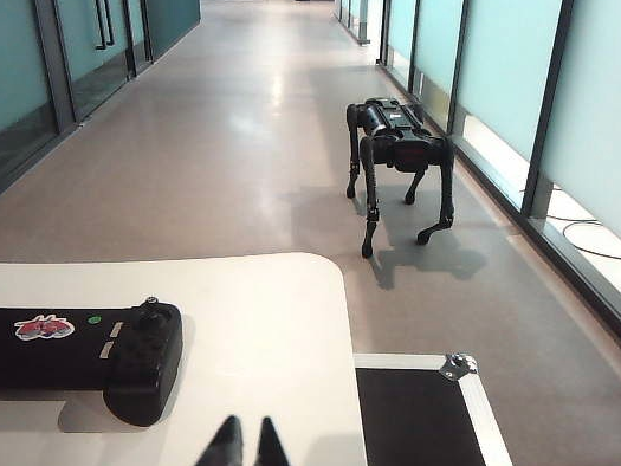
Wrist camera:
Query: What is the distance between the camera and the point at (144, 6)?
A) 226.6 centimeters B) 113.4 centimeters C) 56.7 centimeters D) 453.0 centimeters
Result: D) 453.0 centimeters
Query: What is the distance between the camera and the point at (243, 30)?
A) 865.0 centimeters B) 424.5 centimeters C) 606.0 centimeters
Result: C) 606.0 centimeters
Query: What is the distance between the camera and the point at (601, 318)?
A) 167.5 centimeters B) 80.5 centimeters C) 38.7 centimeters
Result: A) 167.5 centimeters
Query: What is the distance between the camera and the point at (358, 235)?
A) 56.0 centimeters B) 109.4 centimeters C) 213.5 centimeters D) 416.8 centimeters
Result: C) 213.5 centimeters
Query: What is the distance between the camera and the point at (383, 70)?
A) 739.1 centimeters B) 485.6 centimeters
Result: B) 485.6 centimeters
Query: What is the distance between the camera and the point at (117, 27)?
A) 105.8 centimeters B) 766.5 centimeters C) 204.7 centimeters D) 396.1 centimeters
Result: D) 396.1 centimeters
